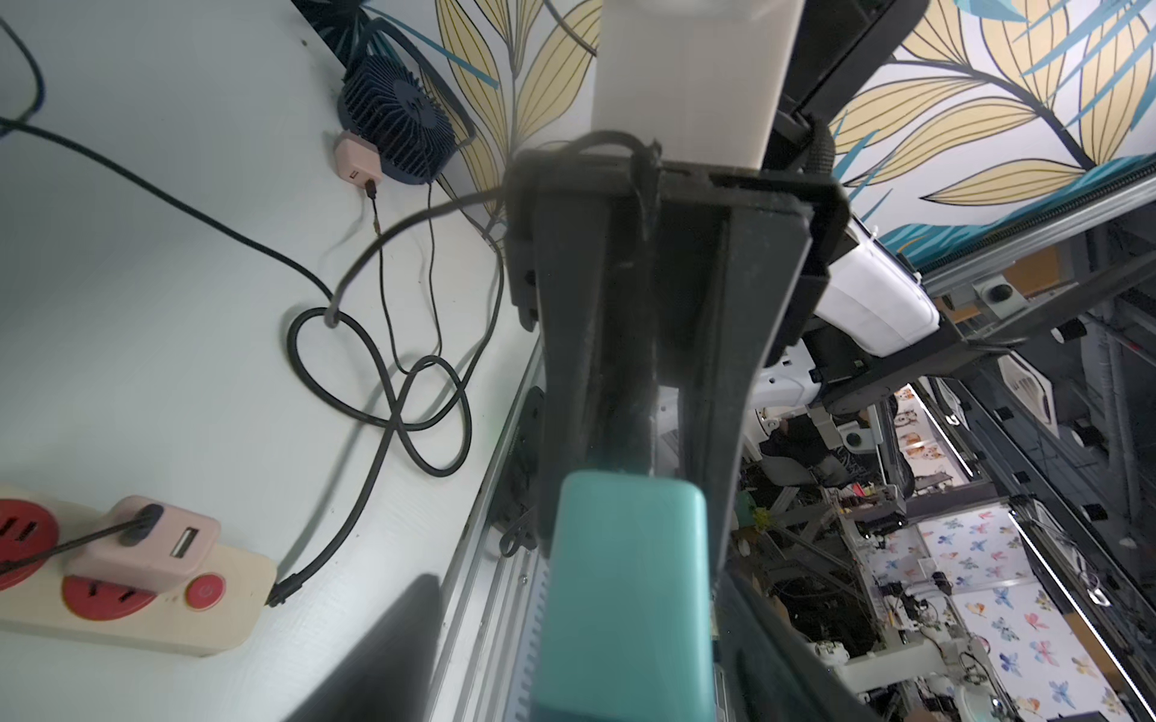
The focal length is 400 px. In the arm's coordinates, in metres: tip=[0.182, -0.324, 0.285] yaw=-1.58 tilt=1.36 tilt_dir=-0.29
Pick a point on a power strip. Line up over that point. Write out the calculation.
Power strip: at (156, 626)
Where the gripper would land: (182, 689)
Offset right in the image: about -0.031 m
Offset up in the image: about 0.020 m
Image right, in the arm's axes = (cos(yaw), sin(yaw)) = (cos(-1.58), sin(-1.58)) = (-0.009, -1.000)
Image up, in the arm's axes = (-sin(yaw), cos(yaw)) = (1.000, -0.009)
Move = offset right * image right + offset up * image up = -0.031 * (-0.009, -1.000) + 0.020 * (1.000, -0.009) = (0.020, 0.031) m
Target = tip + move = (0.182, -0.324) + (0.020, 0.031) = (0.202, -0.293) m
Distance to move = sqrt(0.020^2 + 0.031^2) = 0.037 m
Lined up to begin with (within 0.02 m)? 0.037 >= 0.02, so no
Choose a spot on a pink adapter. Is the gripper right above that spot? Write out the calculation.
Pink adapter: at (118, 559)
Where the gripper would land: (182, 689)
Offset right in the image: about -0.062 m
Offset up in the image: about 0.031 m
Image right, in the arm's axes = (cos(yaw), sin(yaw)) = (cos(-1.58), sin(-1.58)) = (-0.009, -1.000)
Image up, in the arm's axes = (-sin(yaw), cos(yaw)) = (1.000, -0.009)
Move = offset right * image right + offset up * image up = -0.062 * (-0.009, -1.000) + 0.031 * (1.000, -0.009) = (0.032, 0.062) m
Target = tip + move = (0.182, -0.324) + (0.032, 0.062) = (0.214, -0.262) m
Distance to move = sqrt(0.032^2 + 0.062^2) = 0.070 m
Lined up (within 0.02 m)? 0.070 >= 0.02, so no
